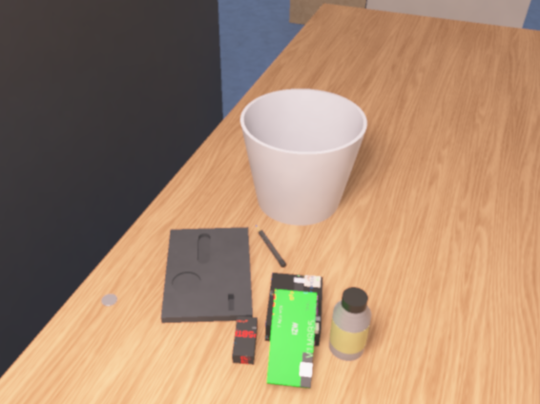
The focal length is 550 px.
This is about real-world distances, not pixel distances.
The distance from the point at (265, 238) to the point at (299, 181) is 0.105 m.
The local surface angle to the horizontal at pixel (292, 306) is 28°.
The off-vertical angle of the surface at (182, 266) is 90°.
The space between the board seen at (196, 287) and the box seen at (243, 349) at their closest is 0.006 m.
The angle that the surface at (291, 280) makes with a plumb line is 90°.
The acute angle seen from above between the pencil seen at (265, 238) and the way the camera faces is 27°.
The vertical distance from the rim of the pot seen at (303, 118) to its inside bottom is 0.152 m.
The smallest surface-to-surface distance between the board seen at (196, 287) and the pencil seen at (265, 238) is 0.013 m.
